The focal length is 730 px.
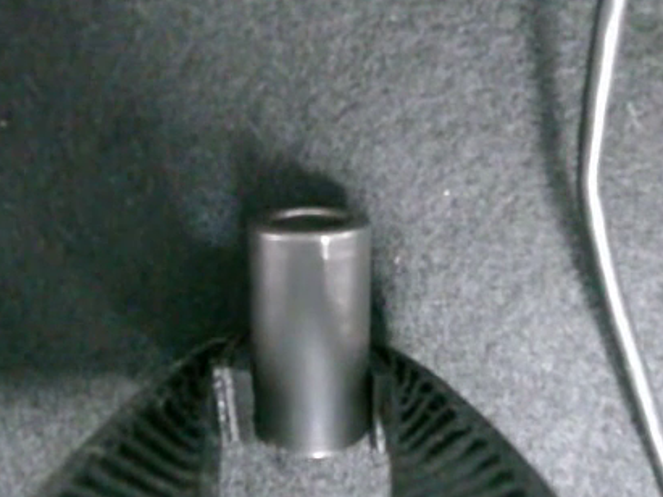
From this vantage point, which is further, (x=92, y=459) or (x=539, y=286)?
(x=539, y=286)

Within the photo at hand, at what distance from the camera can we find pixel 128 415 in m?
0.100

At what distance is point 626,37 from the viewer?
118 millimetres

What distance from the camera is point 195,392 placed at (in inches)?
4.28

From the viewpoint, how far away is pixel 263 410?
0.114 m

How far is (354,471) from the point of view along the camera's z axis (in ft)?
0.434

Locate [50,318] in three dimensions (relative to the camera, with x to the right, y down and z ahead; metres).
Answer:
(-0.048, 0.012, 0.125)

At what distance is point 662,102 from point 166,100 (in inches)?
3.17

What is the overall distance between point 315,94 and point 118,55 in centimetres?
3.2

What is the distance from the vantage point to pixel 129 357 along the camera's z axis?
0.127m

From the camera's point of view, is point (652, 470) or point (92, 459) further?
point (652, 470)

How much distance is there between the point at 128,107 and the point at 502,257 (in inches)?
2.63

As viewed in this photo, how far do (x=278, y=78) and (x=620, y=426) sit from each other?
0.280 ft

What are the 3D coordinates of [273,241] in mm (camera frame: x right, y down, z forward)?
(-8, -1, 106)

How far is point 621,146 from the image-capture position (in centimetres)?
12.1

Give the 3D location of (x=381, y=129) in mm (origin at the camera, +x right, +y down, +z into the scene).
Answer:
(8, -19, 120)

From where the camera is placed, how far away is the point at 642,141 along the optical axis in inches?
4.77

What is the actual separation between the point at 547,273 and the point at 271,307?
4.9cm

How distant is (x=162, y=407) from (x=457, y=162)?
0.198 feet

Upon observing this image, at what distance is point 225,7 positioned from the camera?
0.380ft
